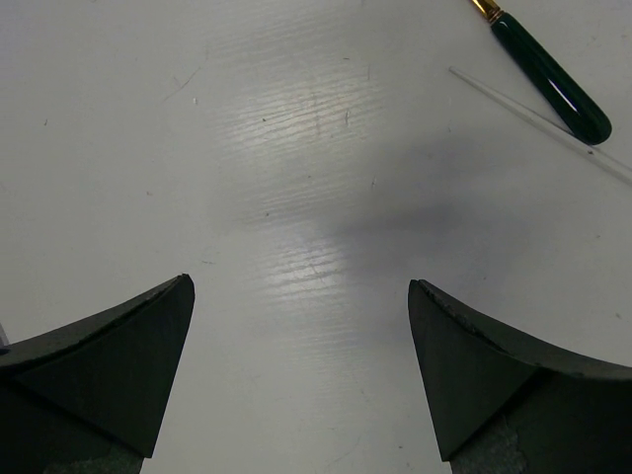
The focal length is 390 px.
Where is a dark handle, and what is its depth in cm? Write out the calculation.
Pixel: (587, 120)
Edges: (498, 18), (603, 140)
Apparent size = sqrt((603 - 498)^2 + (140 - 18)^2) = 161 px
Physical size: about 8.3 cm
Distance from the camera = focal length * physical size / apparent size = 390 * 8.3 / 161 = 20.1 cm
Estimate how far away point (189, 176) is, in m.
0.239
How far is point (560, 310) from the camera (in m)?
0.230
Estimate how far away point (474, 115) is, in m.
0.209
